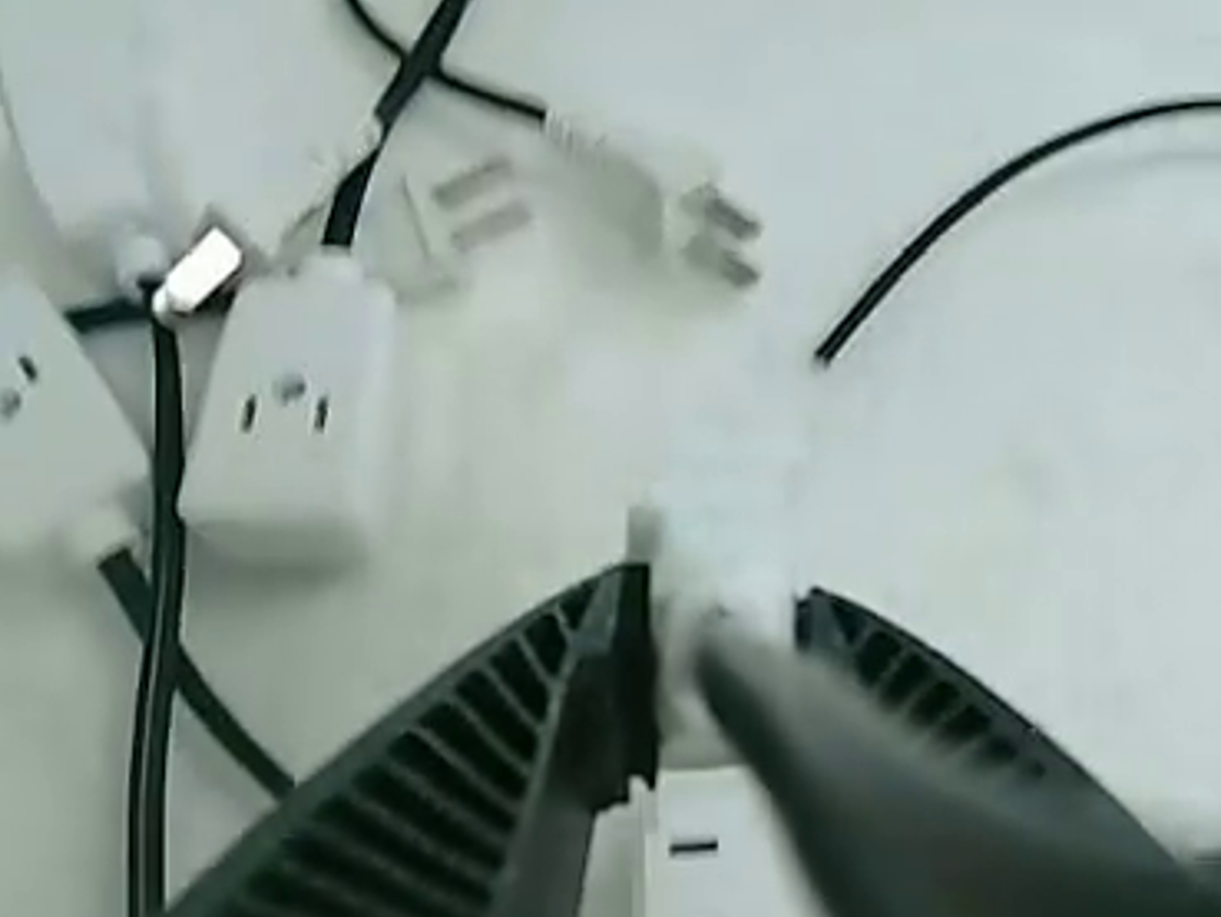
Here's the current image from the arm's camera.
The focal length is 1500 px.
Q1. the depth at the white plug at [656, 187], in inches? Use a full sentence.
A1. From where the picture was taken, the white plug at [656, 187] is about 11.6 inches away.

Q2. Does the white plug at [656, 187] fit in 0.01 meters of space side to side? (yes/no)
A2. No.

